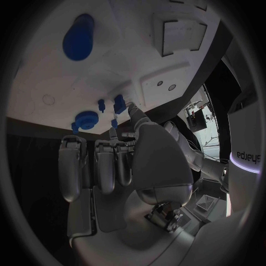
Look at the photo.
### What's the distance to the small blue block at pixel (119, 102) from the camera position? Use inches. Just the number.
5.2

### How far apart are the small blue block at pixel (119, 102) and pixel (83, 79) in real space, point to point? Use inches. Just the number.
2.8

### Quick one: depth of pixel (83, 79)? Use inches. Just the number.
3.2

